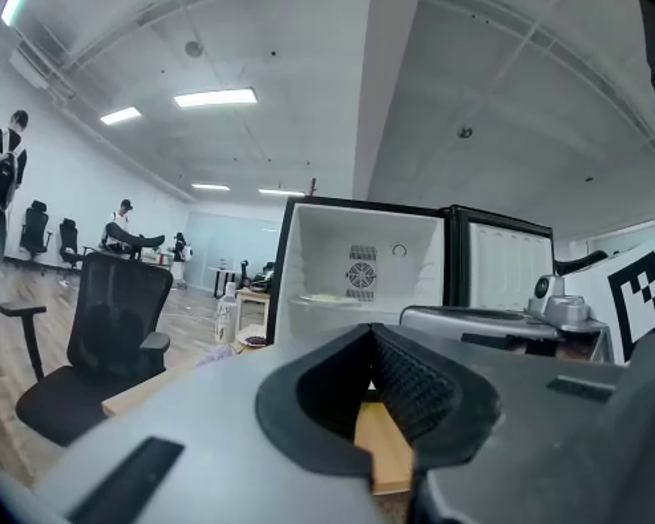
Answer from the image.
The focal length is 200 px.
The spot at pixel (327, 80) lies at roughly 7.1 ft from the camera.
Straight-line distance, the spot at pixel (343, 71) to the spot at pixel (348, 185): 10.2 ft.
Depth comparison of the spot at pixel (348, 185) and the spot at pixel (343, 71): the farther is the spot at pixel (348, 185).
